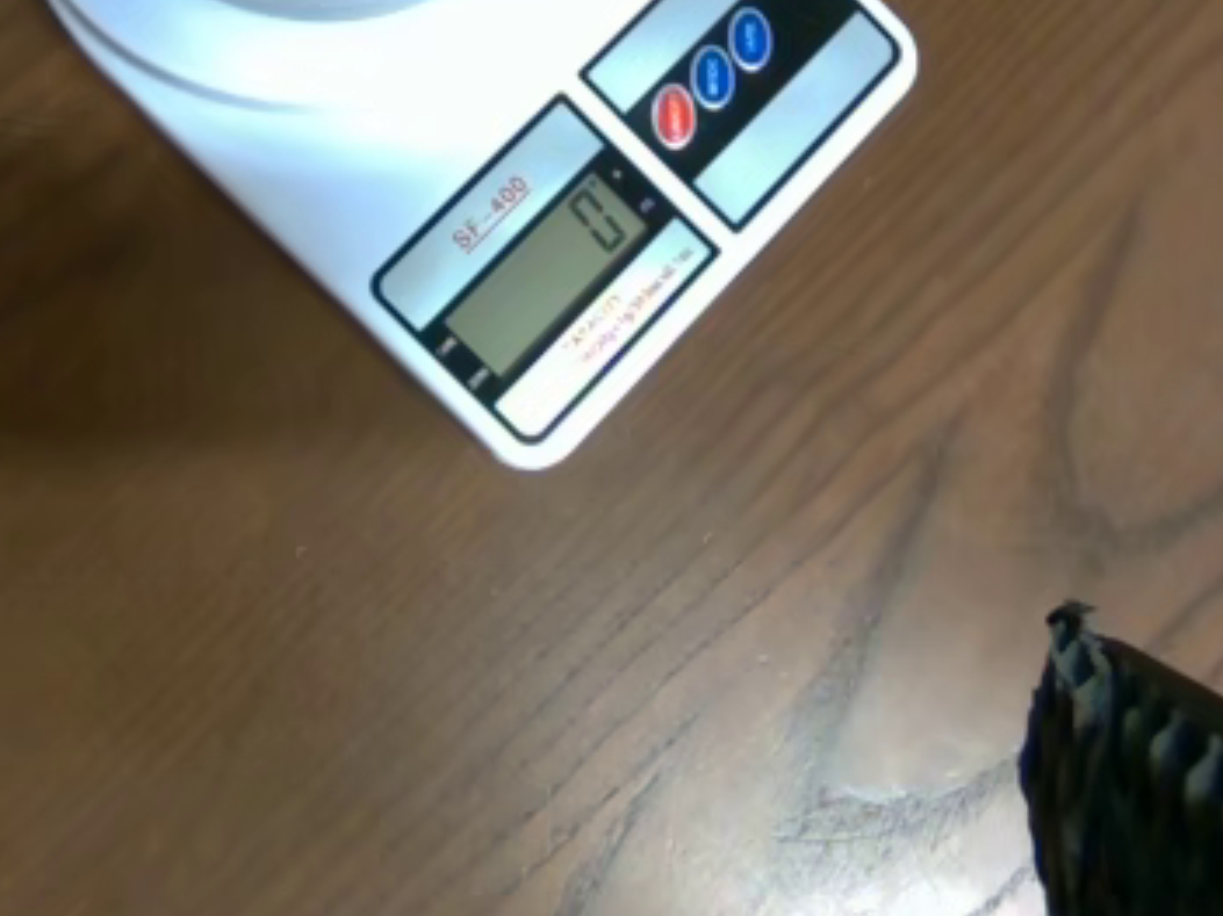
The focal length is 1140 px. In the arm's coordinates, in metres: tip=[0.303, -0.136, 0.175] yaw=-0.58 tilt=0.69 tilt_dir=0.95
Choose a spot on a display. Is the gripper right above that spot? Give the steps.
Display: at (587, 231)
Going straight down, the gripper lands at: (466, 607)
Gap right in the picture ≈ 0.027 m
Gap up in the picture ≈ 0.089 m
Picture right, in the arm's axes = (cos(yaw), sin(yaw)) = (cos(-0.58), sin(-0.58)) = (0.836, -0.548)
Picture up, in the arm's axes = (-sin(yaw), cos(yaw)) = (0.548, 0.836)
Move = gap right × picture right + gap up × picture up = 0.027 × (0.836, -0.548) + 0.089 × (0.548, 0.836) = (0.071, 0.060) m
Goal = tip + move = (0.303, -0.136) + (0.071, 0.060) = (0.374, -0.076) m
Distance to move = √(0.071² + 0.060²) = 0.093 m
Lined up (within 0.02 m)? 0.093 ≥ 0.02, so no
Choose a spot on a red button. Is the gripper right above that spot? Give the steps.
Red button: at (674, 102)
Going straight down, the gripper lands at: (466, 607)
Gap right in the picture ≈ 0.048 m
Gap up in the picture ≈ 0.122 m
Picture right, in the arm's axes = (cos(yaw), sin(yaw)) = (cos(-0.58), sin(-0.58)) = (0.836, -0.548)
Picture up, in the arm's axes = (-sin(yaw), cos(yaw)) = (0.548, 0.836)
Move = gap right × picture right + gap up × picture up = 0.048 × (0.836, -0.548) + 0.122 × (0.548, 0.836) = (0.107, 0.076) m
Goal = tip + move = (0.303, -0.136) + (0.107, 0.076) = (0.410, -0.060) m
Distance to move = √(0.107² + 0.076²) = 0.131 m
Lined up (within 0.02 m)? 0.131 ≥ 0.02, so no
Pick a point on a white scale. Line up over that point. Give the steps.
White scale: at (527, 154)
Going straight down, the gripper lands at: (466, 607)
Gap right in the picture ≈ 0.012 m
Gap up in the picture ≈ 0.107 m
Picture right, in the arm's axes = (cos(yaw), sin(yaw)) = (cos(-0.58), sin(-0.58)) = (0.836, -0.548)
Picture up, in the arm's axes = (-sin(yaw), cos(yaw)) = (0.548, 0.836)
Move = gap right × picture right + gap up × picture up = 0.012 × (0.836, -0.548) + 0.107 × (0.548, 0.836) = (0.069, 0.083) m
Goal = tip + move = (0.303, -0.136) + (0.069, 0.083) = (0.372, -0.053) m
Distance to move = √(0.069² + 0.083²) = 0.108 m
Lined up before the move (within 0.02 m)? 0.108 ≥ 0.02, so no
